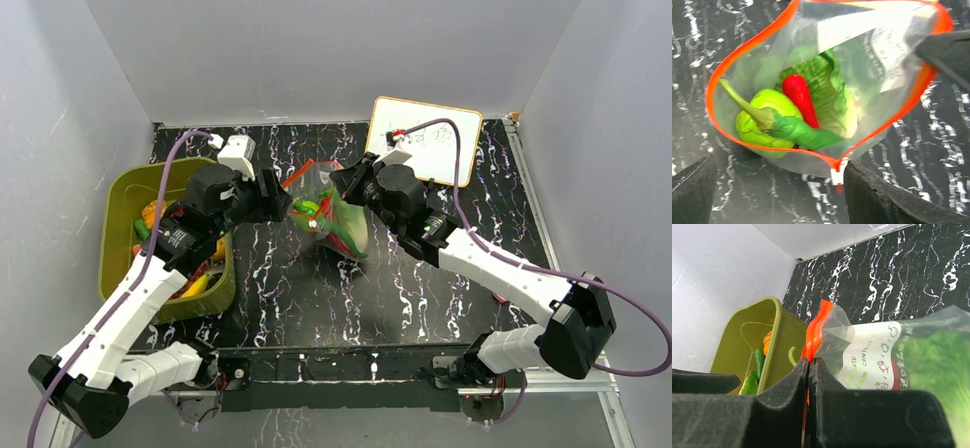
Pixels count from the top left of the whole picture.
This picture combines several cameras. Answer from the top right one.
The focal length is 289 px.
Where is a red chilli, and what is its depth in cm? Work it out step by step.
Position in the image: (799, 98)
Opposite edges: (787, 76), (816, 115)
Span in the image = sqrt((816 - 787)**2 + (115 - 76)**2) = 49 px
Real span ~ 5.4 cm
Depth = focal length * real span / span in the image = 289 * 5.4 / 49 = 31.8 cm
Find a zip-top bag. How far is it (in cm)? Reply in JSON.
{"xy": [878, 44], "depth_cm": 20.6}
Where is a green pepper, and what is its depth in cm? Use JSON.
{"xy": [769, 121], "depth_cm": 24.9}
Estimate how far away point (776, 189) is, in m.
0.42
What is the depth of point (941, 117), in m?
0.55
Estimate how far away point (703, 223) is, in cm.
12.6
